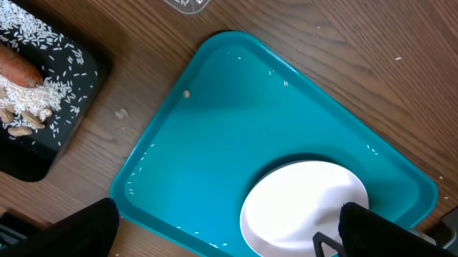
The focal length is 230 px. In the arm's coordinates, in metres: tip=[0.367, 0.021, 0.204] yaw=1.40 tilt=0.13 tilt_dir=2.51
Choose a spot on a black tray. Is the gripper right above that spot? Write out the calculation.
Black tray: pixel (29, 158)
Where the gripper would land: (219, 100)
Offset right in the picture ≈ -0.249 m
Offset up in the picture ≈ -0.074 m
Picture right, in the arm's axes = (cos(yaw), sin(yaw)) = (cos(1.40), sin(1.40)) = (0.170, 0.985)
Picture up, in the arm's axes = (-sin(yaw), cos(yaw)) = (-0.985, 0.170)
Move = offset right × picture right + offset up × picture up = -0.249 × (0.170, 0.985) + (-0.074) × (-0.985, 0.170) = (0.031, -0.258) m
Goal = tip + move = (0.367, 0.021) + (0.031, -0.258) = (0.398, -0.237) m
Length of the move = √(0.031² + (-0.258)²) = 0.260 m
Lined up (within 0.02 m)? 0.260 ≥ 0.02, so no
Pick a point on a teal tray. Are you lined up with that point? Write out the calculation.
Teal tray: pixel (253, 123)
Where the gripper would land: (219, 100)
Offset right in the picture ≈ 0.044 m
Offset up in the picture ≈ -0.031 m
Picture right, in the arm's axes = (cos(yaw), sin(yaw)) = (cos(1.40), sin(1.40)) = (0.170, 0.985)
Picture up, in the arm's axes = (-sin(yaw), cos(yaw)) = (-0.985, 0.170)
Move = offset right × picture right + offset up × picture up = 0.044 × (0.170, 0.985) + (-0.031) × (-0.985, 0.170) = (0.038, 0.038) m
Goal = tip + move = (0.367, 0.021) + (0.038, 0.038) = (0.405, 0.059) m
Length of the move = √(0.038² + 0.038²) = 0.054 m
Lined up (within 0.02 m)? 0.054 ≥ 0.02, so no
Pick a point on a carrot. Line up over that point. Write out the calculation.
Carrot: pixel (18, 70)
Where the gripper would land: (219, 100)
Offset right in the picture ≈ -0.218 m
Offset up in the picture ≈ 0.040 m
Picture right, in the arm's axes = (cos(yaw), sin(yaw)) = (cos(1.40), sin(1.40)) = (0.170, 0.985)
Picture up, in the arm's axes = (-sin(yaw), cos(yaw)) = (-0.985, 0.170)
Move = offset right × picture right + offset up × picture up = -0.218 × (0.170, 0.985) + 0.040 × (-0.985, 0.170) = (-0.076, -0.208) m
Goal = tip + move = (0.367, 0.021) + (-0.076, -0.208) = (0.291, -0.187) m
Length of the move = √((-0.076)² + (-0.208)²) = 0.221 m
Already lined up (within 0.02 m)? 0.221 ≥ 0.02, so no
